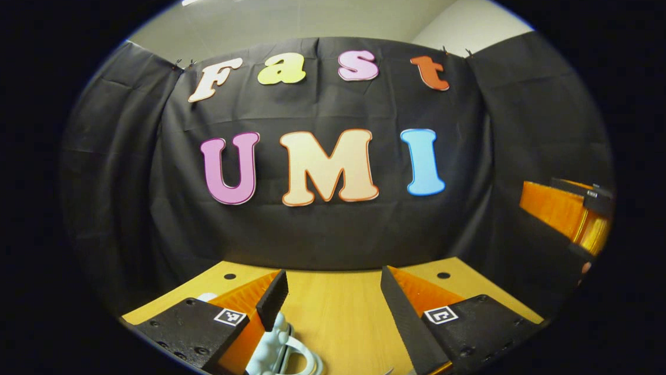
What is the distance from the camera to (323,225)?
26.95 inches

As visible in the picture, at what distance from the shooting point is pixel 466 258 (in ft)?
2.150

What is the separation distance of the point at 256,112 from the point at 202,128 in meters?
0.293

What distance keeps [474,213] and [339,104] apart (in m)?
0.779

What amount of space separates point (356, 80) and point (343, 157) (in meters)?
0.386

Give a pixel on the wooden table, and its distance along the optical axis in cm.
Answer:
(335, 320), 38.6 cm

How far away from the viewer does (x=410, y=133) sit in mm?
652

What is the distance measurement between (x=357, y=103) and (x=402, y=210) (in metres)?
0.498

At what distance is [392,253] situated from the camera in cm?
67.6

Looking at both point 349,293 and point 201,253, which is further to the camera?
point 201,253

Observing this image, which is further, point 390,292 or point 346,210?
point 346,210

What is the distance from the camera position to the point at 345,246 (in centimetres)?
69.1

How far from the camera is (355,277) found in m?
0.626

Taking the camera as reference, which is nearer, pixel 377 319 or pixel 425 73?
pixel 377 319

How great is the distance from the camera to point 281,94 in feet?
2.171

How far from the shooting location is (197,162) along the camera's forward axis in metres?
0.687

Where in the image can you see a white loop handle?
[313,358]

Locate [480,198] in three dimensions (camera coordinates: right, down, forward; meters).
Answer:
(0.648, 0.056, 0.642)

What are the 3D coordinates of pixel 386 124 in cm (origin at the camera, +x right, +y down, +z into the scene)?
(20.6, -27.6, 66.5)
